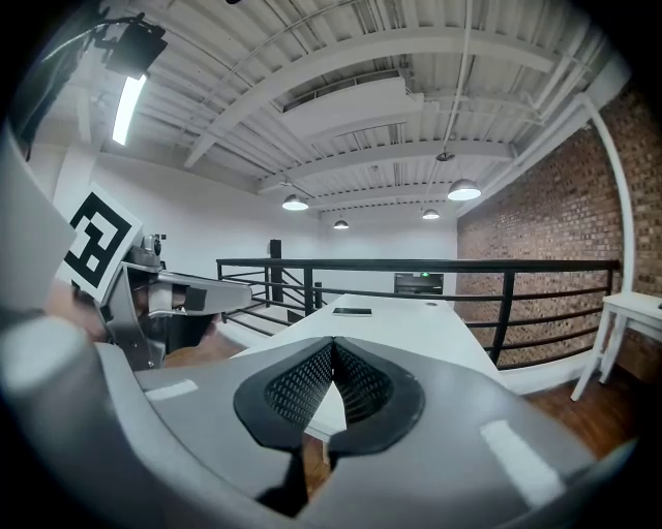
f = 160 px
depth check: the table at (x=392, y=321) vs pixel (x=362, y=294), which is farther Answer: pixel (x=362, y=294)
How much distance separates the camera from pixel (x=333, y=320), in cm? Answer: 56.7
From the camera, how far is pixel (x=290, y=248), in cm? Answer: 515.4
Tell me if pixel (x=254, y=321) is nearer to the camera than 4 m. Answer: yes
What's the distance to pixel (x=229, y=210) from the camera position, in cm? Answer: 316.6
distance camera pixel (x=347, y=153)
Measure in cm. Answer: 268.7
